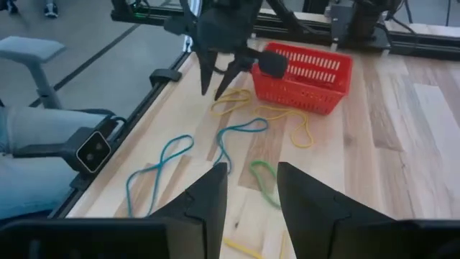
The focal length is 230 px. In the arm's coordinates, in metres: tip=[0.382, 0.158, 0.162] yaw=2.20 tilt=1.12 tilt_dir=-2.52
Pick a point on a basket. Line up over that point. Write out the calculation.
Basket: pixel (305, 68)
Going straight down, the gripper lands: below the picture
Offset right in the picture ~ 0.130 m
Offset up in the picture ~ 0.327 m
Picture right, in the arm's axes = (cos(yaw), sin(yaw)) = (cos(2.20), sin(2.20)) = (-0.589, 0.808)
Picture up, in the arm's axes = (-sin(yaw), cos(yaw)) = (-0.808, -0.589)
Move = offset right * picture right + offset up * picture up = 0.130 * (-0.589, 0.808) + 0.327 * (-0.808, -0.589) = (-0.341, -0.088) m
Goal = tip + move = (0.382, 0.158) + (-0.341, -0.088) = (0.041, 0.070) m
Distance to move = sqrt((-0.341)**2 + (-0.088)**2) = 0.352 m
Lined up before the move (within 0.02 m)? 0.352 >= 0.02, so no
